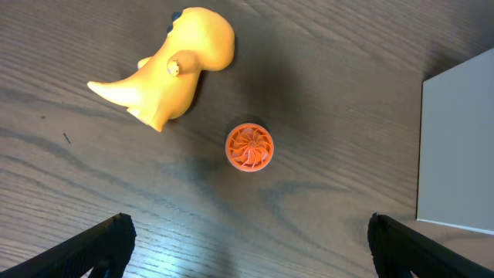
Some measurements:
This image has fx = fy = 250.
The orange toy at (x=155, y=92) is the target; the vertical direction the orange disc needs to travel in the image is up.
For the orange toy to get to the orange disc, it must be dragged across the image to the right.
